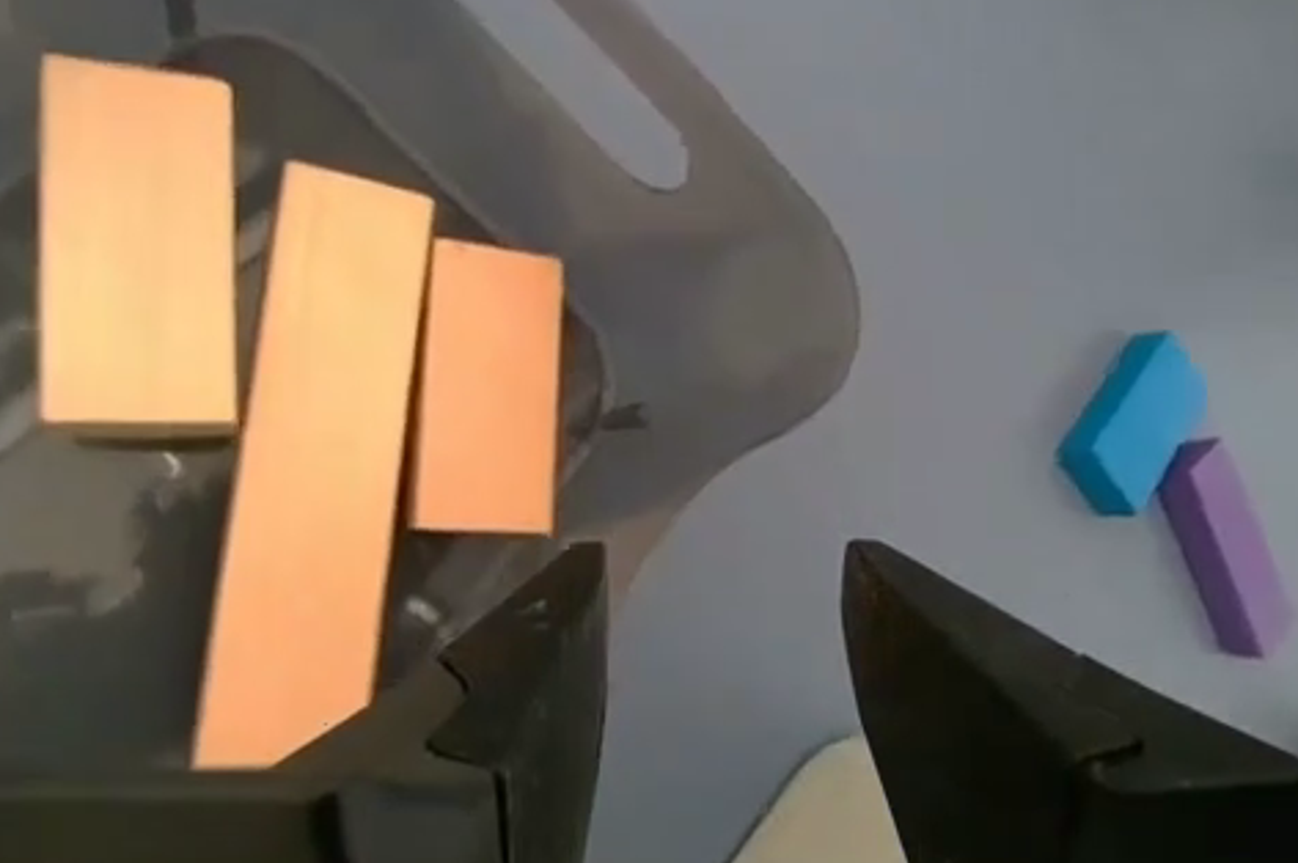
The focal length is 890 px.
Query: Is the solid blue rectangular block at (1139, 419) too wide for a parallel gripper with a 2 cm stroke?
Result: yep
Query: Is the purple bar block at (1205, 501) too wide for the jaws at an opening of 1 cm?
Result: yep
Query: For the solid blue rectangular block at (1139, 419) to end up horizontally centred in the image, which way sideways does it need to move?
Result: left
